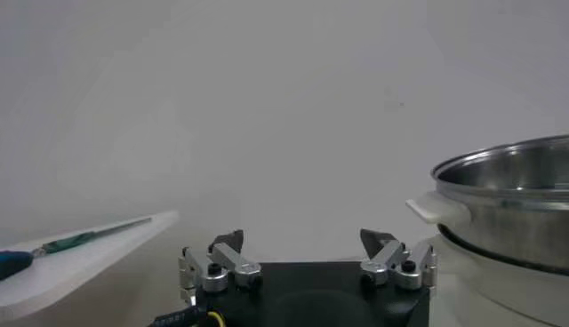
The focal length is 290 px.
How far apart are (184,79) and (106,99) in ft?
0.591

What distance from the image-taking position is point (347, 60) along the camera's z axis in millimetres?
622

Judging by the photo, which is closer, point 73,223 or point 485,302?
point 485,302

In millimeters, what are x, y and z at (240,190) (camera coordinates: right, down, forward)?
(-104, 59, 670)

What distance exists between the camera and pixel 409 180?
0.661m

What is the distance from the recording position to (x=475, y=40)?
23.93 inches

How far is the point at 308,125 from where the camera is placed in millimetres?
645

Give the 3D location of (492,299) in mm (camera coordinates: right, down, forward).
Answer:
(224, 146, 313)

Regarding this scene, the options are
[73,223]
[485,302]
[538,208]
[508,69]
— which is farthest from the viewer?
[73,223]

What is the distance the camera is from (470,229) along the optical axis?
31.5cm

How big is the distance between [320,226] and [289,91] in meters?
0.313

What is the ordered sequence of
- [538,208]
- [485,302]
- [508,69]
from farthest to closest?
[508,69]
[485,302]
[538,208]

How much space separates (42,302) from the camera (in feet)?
0.982

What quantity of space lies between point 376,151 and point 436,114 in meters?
0.150

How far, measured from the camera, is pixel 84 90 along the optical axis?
2.081 feet

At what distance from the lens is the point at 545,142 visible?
43.2 cm

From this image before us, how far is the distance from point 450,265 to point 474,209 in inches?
2.97

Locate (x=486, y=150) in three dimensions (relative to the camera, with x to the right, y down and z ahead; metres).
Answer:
(0.310, -0.022, 0.448)

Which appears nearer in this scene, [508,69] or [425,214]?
[425,214]

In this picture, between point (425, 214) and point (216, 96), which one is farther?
point (216, 96)

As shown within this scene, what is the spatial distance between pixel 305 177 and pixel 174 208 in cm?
31.1

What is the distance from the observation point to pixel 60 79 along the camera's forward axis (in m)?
0.631

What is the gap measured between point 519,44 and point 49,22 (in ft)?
3.234
